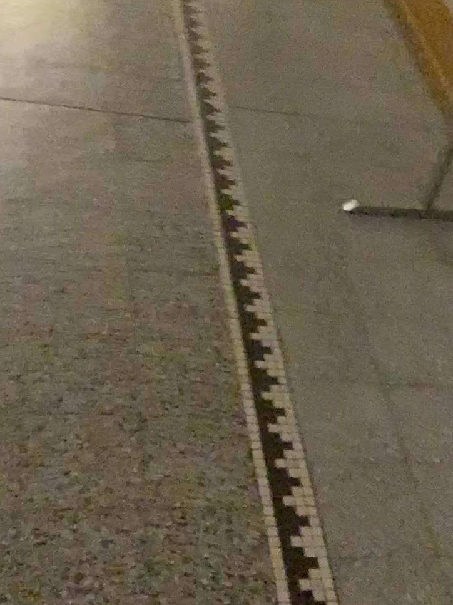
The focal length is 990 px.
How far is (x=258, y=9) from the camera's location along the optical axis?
3.17 metres

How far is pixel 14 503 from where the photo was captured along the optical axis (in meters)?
1.64

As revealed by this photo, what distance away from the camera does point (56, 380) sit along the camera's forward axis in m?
1.84

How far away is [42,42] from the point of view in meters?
2.73

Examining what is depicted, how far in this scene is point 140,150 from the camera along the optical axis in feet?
8.05

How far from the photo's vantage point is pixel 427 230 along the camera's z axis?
2.45 metres

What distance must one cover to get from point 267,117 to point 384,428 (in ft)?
3.58

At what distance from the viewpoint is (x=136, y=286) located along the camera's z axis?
2080 mm

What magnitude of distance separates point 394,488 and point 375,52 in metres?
1.76

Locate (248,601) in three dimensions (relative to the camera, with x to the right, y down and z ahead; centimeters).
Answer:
(4, 47, 159)

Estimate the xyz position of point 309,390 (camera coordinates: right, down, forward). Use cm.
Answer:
(16, 17, 196)

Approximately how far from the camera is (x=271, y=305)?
2.12 m

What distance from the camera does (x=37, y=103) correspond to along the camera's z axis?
2508 mm

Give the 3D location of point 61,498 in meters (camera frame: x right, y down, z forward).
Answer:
(-0.27, 0.32, 1.66)
